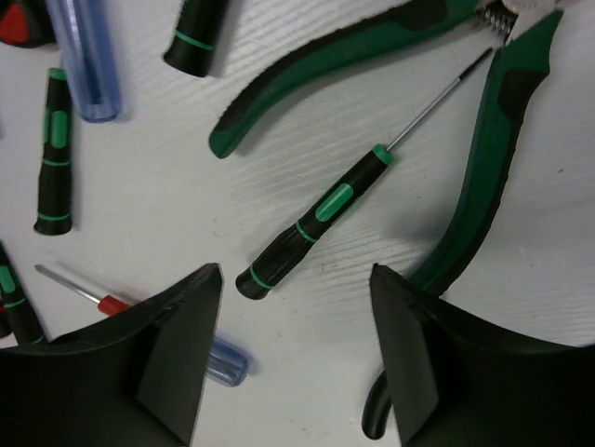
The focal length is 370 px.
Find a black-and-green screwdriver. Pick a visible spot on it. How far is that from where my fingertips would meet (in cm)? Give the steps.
Where the fingertips would meet: pixel (294, 273), depth ≈ 14.9 cm
Black-and-green screwdriver: pixel (294, 242), depth ≈ 16.7 cm
Forward = object depth − fingertip depth = 16.7 − 14.9 = 1.8 cm
Right of the fingertips ≈ 0.0 cm
Down from the fingertips ≈ -1.1 cm
Straight-line distance = √(forward² + right² + down²) = √(1.8² + 0.0² + (-1.1)²) = 2.1 cm
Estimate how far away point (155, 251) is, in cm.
21.6
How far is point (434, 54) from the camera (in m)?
0.132
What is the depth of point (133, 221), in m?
0.213
